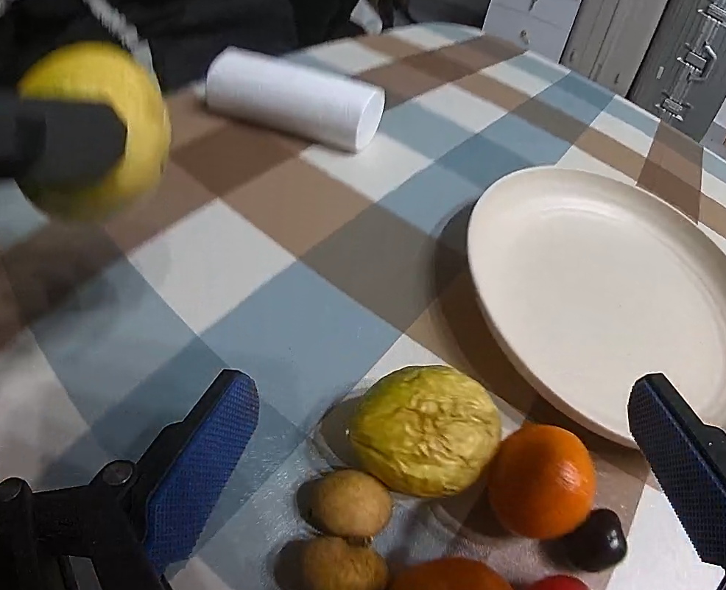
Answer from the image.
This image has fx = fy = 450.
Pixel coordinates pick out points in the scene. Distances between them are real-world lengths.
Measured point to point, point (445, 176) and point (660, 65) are 154.8 cm apart.
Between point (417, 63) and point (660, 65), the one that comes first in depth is point (417, 63).
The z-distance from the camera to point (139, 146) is 9.7 cm.
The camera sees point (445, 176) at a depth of 28.8 cm.
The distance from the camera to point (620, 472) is 16.5 cm.
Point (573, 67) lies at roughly 142.9 cm from the camera.
